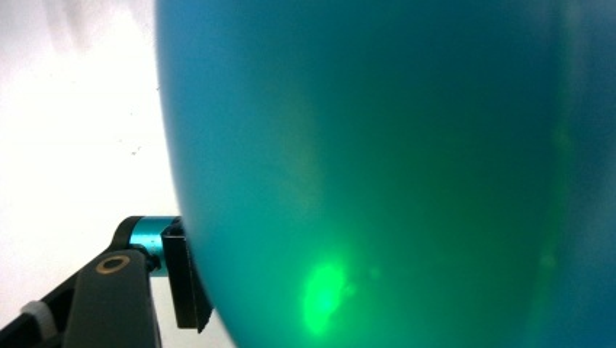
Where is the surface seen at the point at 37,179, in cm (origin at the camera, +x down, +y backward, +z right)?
(0.3, -19.8, -17.1)

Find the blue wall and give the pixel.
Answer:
(378,167)

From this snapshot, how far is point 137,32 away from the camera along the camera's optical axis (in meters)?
0.250

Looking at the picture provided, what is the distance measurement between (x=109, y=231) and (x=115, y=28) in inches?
6.76

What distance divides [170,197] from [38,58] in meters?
0.168

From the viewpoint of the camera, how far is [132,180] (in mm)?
196

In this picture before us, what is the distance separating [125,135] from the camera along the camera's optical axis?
21.0 cm

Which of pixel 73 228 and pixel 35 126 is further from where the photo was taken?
pixel 35 126

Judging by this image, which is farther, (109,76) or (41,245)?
(109,76)

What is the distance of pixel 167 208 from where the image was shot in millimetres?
188

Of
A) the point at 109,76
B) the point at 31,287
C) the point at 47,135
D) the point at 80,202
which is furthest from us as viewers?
the point at 109,76

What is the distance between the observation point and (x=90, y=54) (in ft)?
0.793

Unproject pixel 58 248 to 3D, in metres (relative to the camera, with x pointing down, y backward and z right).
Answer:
(0.043, -0.179, -0.142)

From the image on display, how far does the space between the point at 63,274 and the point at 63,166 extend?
0.071m

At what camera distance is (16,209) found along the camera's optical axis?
189 millimetres

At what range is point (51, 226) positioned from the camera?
18.4 centimetres

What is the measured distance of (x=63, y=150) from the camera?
206 mm
